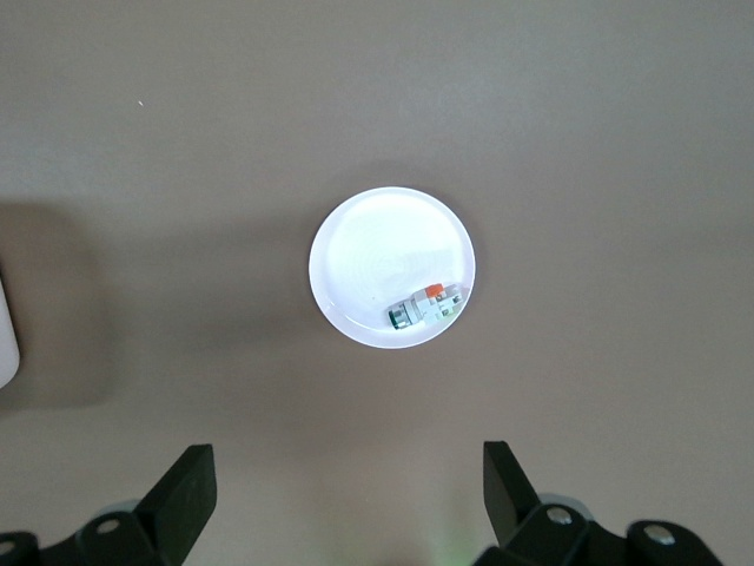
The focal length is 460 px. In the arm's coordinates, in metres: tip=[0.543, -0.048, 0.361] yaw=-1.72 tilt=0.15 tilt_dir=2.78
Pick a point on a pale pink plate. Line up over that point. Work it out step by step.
Pale pink plate: pixel (377, 255)
Where the gripper would land: (377, 253)
Gap right in the picture: about 0.000 m
Gap up in the picture: about -0.003 m
Picture right, in the arm's axes = (cos(yaw), sin(yaw)) = (cos(-1.72), sin(-1.72)) = (-0.149, -0.989)
Picture up, in the arm's axes = (-sin(yaw), cos(yaw)) = (0.989, -0.149)
Move = gap right * picture right + gap up * picture up = 0.000 * (-0.149, -0.989) + (-0.003) * (0.989, -0.149) = (-0.003, 0.000) m
Target = tip + move = (0.543, -0.048) + (-0.003, 0.000) = (0.540, -0.048) m
Length of the move = sqrt((-0.003)^2 + 0.000^2) = 0.003 m
Lined up before the move (within 0.02 m)? 0.003 < 0.02, so yes
